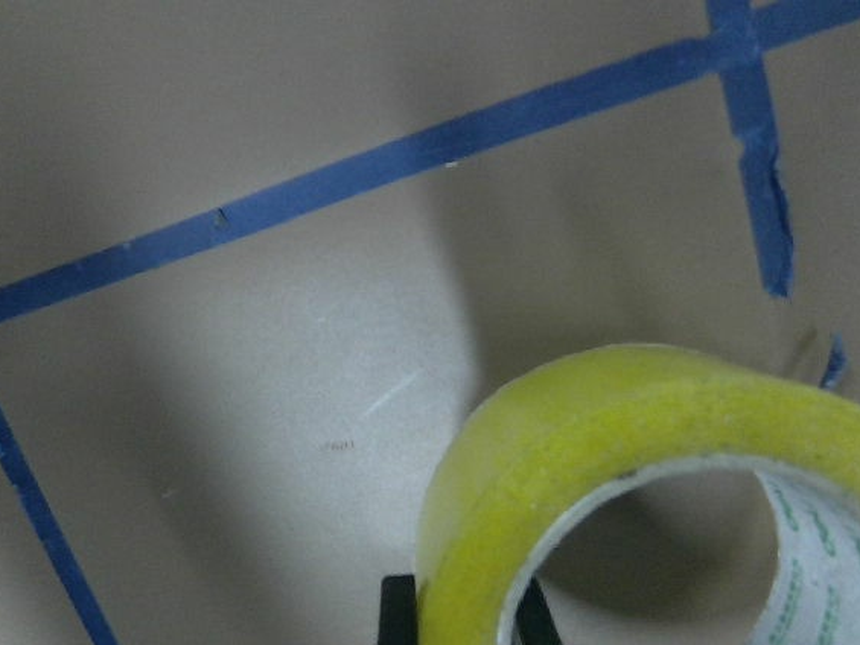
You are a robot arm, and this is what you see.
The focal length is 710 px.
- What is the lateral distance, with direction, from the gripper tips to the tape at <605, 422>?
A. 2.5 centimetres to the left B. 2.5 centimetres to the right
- B
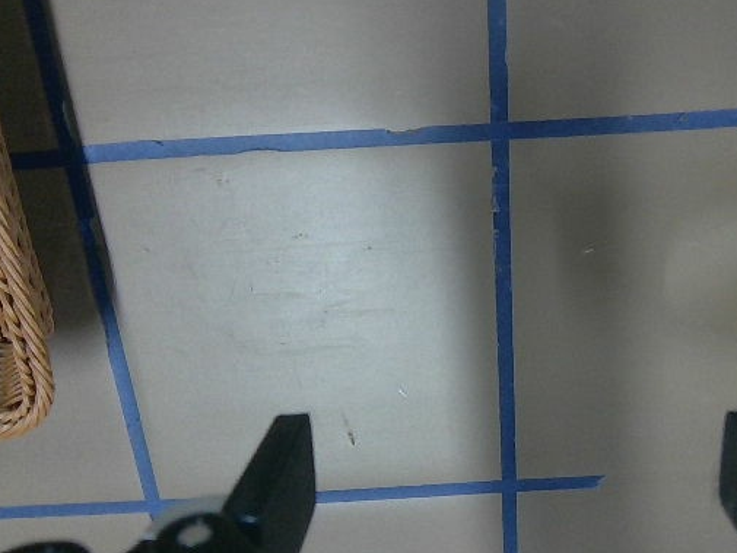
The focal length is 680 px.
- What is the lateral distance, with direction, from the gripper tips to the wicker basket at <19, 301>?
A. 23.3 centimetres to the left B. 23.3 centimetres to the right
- A
